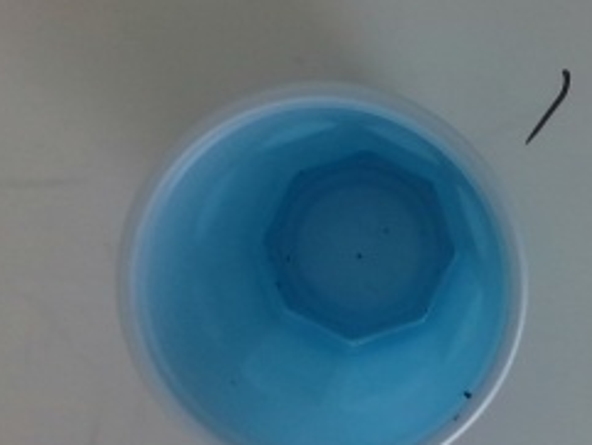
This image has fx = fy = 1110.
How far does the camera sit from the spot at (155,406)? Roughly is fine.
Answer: Around 11 in.
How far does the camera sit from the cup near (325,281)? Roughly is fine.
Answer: Around 11 in.
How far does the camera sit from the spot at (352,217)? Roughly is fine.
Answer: Around 11 in.
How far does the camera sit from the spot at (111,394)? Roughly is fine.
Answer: Around 11 in.
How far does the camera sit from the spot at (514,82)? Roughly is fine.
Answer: Around 11 in.
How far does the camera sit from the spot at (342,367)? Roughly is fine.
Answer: Around 10 in.
